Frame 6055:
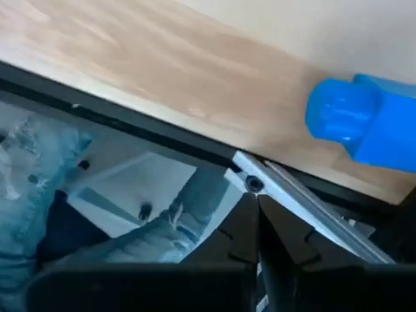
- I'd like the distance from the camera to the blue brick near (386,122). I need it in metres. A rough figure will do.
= 0.11
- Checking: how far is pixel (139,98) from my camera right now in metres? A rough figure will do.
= 0.14
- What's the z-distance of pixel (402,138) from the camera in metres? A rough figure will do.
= 0.11
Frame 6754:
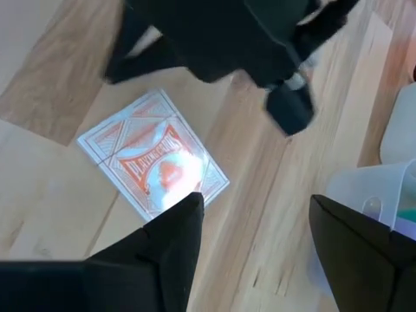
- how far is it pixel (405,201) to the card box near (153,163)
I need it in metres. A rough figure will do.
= 0.30
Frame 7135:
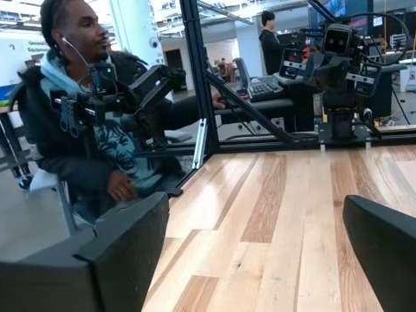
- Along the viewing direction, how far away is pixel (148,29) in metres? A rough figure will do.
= 3.43
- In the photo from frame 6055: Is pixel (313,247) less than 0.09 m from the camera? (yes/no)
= yes
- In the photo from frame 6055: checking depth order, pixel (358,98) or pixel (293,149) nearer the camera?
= pixel (358,98)
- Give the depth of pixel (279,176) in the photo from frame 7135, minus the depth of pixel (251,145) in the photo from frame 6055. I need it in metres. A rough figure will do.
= 0.44
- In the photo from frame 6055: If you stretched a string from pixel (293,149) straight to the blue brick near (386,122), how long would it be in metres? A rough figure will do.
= 0.05
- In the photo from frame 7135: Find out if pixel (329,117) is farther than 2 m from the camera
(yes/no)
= no
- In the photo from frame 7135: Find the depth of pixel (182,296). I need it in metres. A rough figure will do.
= 0.33
